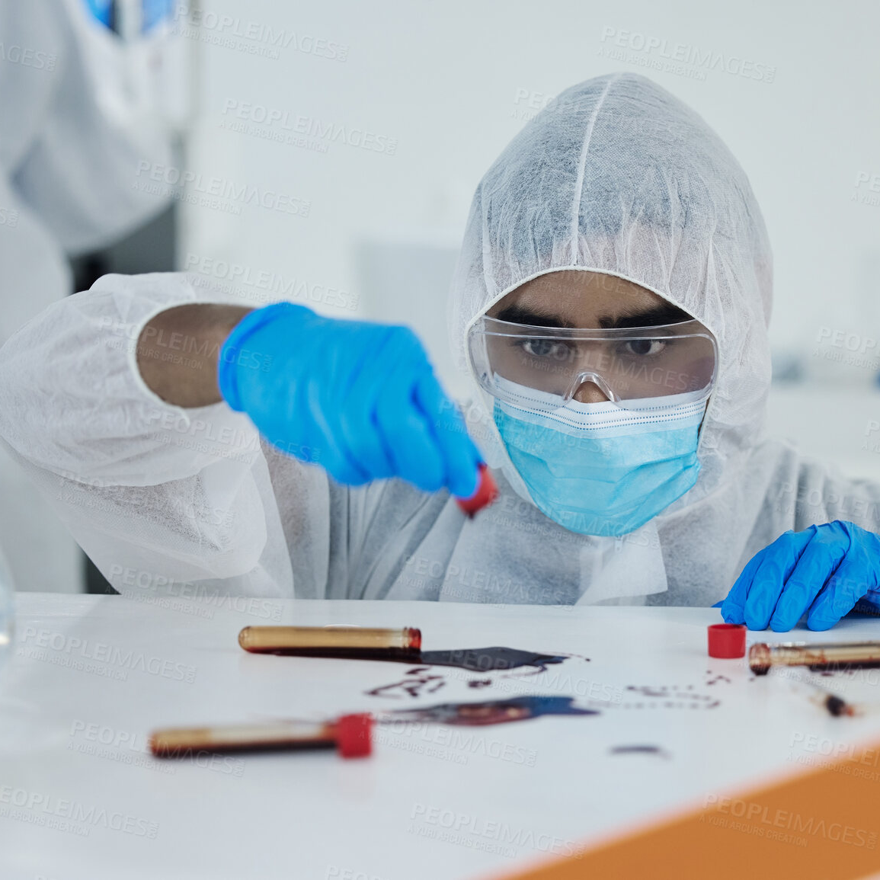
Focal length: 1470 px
A straight line from the blue nitrile glove near (830, 575) to the tube of dark blood near (267, 737) would be 15.0 inches long.
The blue nitrile glove near (830, 575) is at a depth of 34.7 inches.
The real-world length of the tube of dark blood near (267, 737) comes to approximately 3.8 inches.
The tube of dark blood near (267, 737) has a depth from the camera of 25.4 inches.
